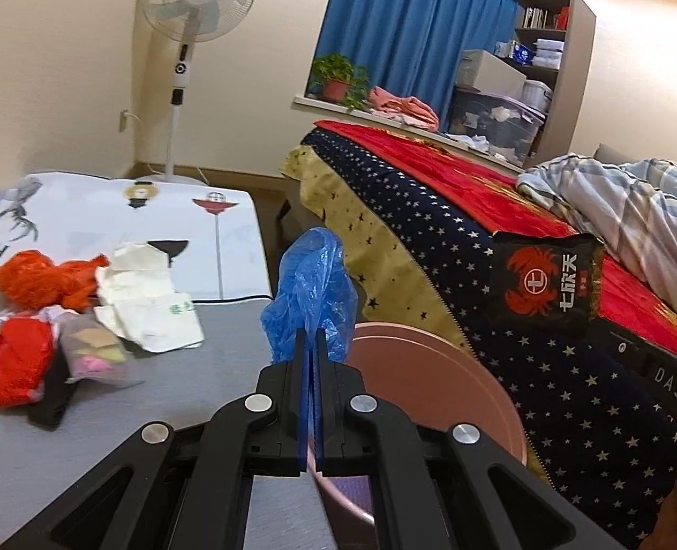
1. For this photo, is the point at <117, 365> or the point at <305, 153> closer to the camera? Answer in JSON.
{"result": "point at <117, 365>"}
2. Distance of the point at <344, 47> from camera < 900 millimetres? Answer in JSON.
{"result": false}
3. Which is the far one, the point at <402, 241> or the point at <502, 47>? Answer in JSON.
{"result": "point at <502, 47>"}
4. Please tell me the depth of the point at <571, 170> as seen from the camera. Use millimetres. Answer in JSON.
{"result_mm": 756}
